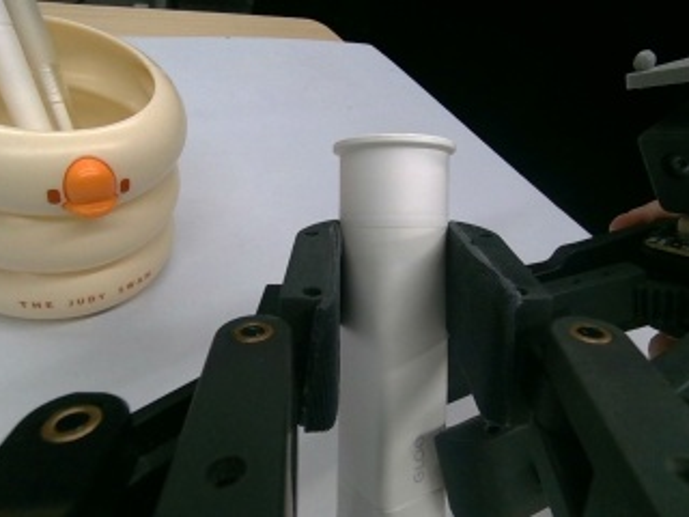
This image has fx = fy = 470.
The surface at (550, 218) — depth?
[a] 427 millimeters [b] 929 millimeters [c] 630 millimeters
a
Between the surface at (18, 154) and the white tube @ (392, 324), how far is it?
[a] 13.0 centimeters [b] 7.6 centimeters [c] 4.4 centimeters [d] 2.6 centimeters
a
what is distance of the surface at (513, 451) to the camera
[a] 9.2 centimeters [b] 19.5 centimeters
a
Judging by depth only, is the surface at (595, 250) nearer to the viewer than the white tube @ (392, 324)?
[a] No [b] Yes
a
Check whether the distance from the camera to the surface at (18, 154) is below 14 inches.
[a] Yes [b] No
a
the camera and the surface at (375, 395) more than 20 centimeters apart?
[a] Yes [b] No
b
